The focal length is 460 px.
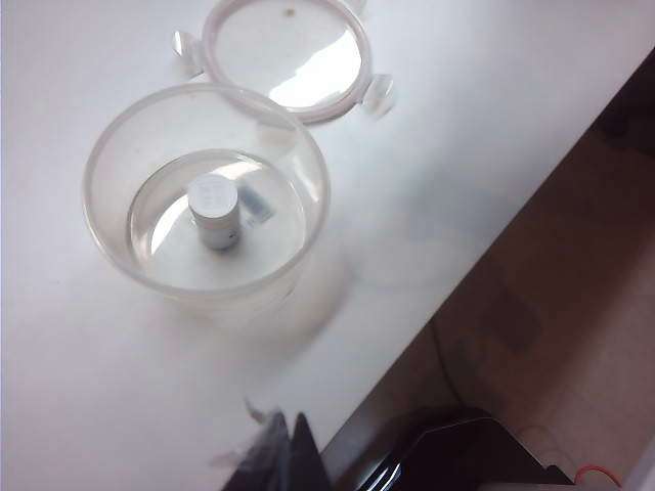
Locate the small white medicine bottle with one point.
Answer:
(215, 210)

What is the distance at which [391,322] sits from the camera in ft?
1.193

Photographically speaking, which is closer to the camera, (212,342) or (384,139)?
(212,342)

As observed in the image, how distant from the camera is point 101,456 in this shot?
0.304m

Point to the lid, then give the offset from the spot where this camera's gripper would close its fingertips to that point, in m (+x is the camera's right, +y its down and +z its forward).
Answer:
(287, 51), offset (-0.037, -0.220, 0.339)

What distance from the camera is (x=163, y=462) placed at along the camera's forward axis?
30.8 centimetres

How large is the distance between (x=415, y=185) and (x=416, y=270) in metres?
0.079

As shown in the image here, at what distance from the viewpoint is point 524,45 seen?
1.594 ft

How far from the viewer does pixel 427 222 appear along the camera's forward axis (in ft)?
1.307

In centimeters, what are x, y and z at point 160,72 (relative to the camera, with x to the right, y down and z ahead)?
(-15.4, -15.2, 40.7)

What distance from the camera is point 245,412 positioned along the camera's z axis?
0.326 meters

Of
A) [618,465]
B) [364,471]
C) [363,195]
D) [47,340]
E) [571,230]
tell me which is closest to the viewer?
[47,340]

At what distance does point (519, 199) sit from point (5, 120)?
0.435 metres

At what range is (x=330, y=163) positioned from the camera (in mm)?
404

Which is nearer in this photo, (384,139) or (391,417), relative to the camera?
(384,139)

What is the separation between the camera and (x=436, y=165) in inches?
16.52

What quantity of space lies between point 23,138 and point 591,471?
124.2cm

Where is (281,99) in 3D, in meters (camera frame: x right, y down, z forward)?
(-0.049, -0.131, 0.416)

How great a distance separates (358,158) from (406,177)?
46mm
